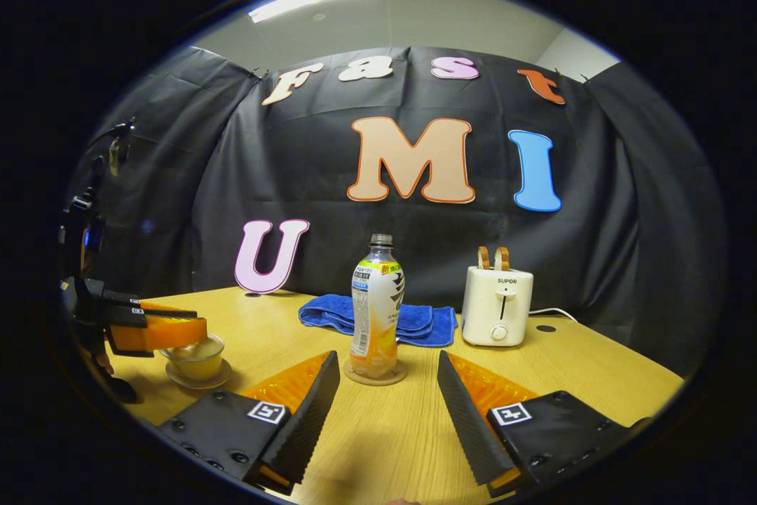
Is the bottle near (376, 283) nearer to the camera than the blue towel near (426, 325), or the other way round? the bottle
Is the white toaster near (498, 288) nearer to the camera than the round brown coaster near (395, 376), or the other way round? the round brown coaster
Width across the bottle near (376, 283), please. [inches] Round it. 2 in
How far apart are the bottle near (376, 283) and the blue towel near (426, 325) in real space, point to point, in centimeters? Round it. 27 cm
